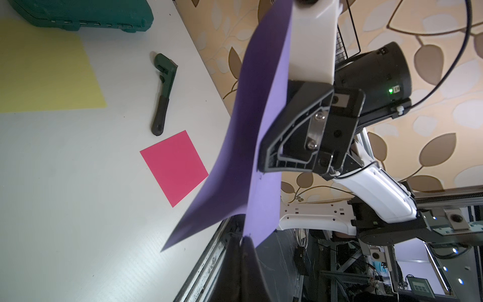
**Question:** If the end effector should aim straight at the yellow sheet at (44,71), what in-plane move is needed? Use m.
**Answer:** Left: 0.336 m / up: 0.072 m

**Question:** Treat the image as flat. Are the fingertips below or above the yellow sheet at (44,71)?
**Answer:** Below

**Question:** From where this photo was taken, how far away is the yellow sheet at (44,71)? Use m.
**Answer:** 0.287 m

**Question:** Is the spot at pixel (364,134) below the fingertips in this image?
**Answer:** No

